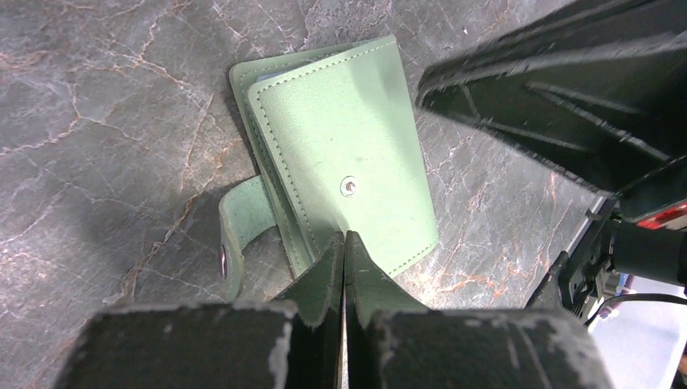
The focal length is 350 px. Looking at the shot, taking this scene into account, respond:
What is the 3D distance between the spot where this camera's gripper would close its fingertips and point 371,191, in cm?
2.4

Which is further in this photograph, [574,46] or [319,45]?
[319,45]

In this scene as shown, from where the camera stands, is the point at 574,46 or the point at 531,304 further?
the point at 531,304

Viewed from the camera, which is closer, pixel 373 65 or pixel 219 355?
pixel 219 355

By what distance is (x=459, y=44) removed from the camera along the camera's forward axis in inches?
7.93

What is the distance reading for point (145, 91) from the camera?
0.113 m

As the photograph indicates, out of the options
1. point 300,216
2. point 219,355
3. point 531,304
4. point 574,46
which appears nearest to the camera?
point 219,355

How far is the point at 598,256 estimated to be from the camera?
1.136ft

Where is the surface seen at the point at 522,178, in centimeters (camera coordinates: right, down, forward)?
(13.0, -1.3, 26.1)

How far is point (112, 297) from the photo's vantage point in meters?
0.114

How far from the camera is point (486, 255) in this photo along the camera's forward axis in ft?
0.795

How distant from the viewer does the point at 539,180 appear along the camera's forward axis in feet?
0.906

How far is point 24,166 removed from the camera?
98mm

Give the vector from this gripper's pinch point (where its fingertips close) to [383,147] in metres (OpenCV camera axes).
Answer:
(0.017, -0.040, 0.006)

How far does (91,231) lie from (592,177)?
17.0 cm

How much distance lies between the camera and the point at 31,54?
0.096 m

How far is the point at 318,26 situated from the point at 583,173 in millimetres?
118

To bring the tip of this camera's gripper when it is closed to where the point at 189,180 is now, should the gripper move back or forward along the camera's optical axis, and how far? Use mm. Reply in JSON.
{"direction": "back", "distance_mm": 26}

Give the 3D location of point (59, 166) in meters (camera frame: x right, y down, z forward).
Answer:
(-0.085, -0.009, 0.102)

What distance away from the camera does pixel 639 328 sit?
1.648 feet

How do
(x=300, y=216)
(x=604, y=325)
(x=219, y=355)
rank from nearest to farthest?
(x=219, y=355), (x=300, y=216), (x=604, y=325)

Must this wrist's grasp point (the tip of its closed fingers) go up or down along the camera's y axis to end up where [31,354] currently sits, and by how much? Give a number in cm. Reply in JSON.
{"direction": "down", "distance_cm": 2.9}

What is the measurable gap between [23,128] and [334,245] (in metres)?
0.097

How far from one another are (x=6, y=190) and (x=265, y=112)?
7.6 cm

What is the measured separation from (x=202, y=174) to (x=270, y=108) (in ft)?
0.113

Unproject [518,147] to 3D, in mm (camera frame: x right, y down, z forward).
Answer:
(62, -18, 127)

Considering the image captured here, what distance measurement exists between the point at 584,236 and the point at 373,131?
30.3cm
